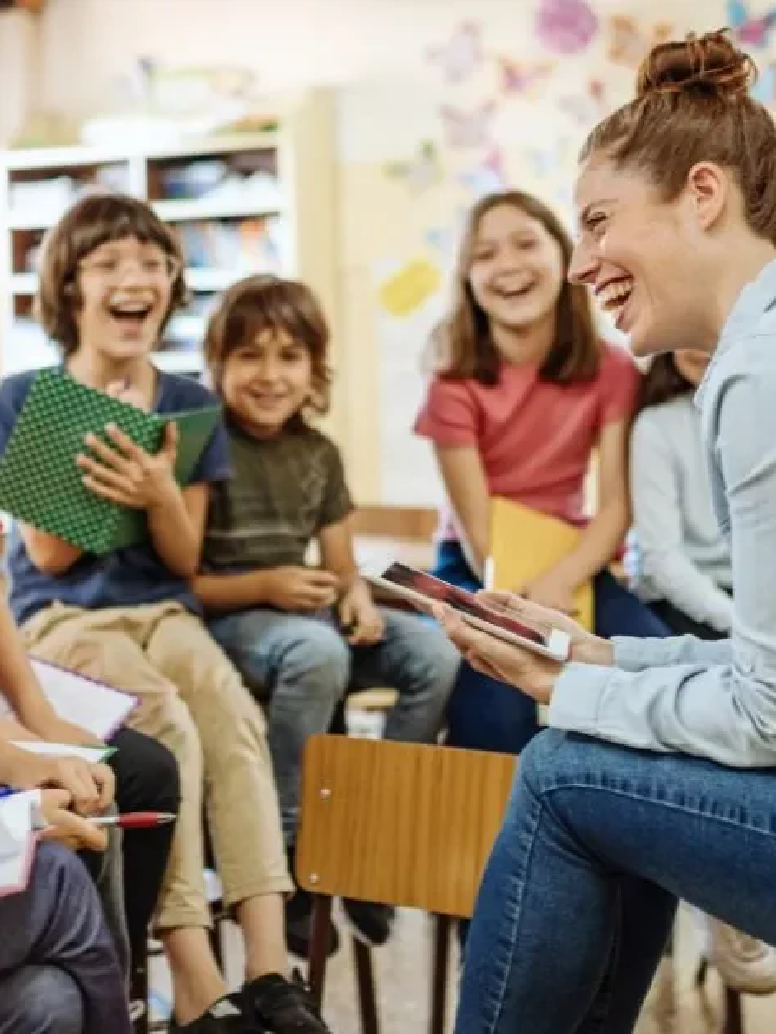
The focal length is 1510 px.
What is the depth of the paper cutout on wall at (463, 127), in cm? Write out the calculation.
Endpoints: (439, 115), (493, 115)
True size ≈ 15.4 cm
Apparent size = 493 - 439 = 54 px
Distance from the camera = focal length · true size / apparent size = 1510 · 15.4 / 54 = 430.6 cm
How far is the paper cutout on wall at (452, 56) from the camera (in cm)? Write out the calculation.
Endpoints: (431, 64), (479, 26)
True size ≈ 17.3 cm
Apparent size = √((479 - 431)² + (64 - 26)²) = 61 px
Distance from the camera = focal length · true size / apparent size = 1510 · 17.3 / 61 = 428.2 cm
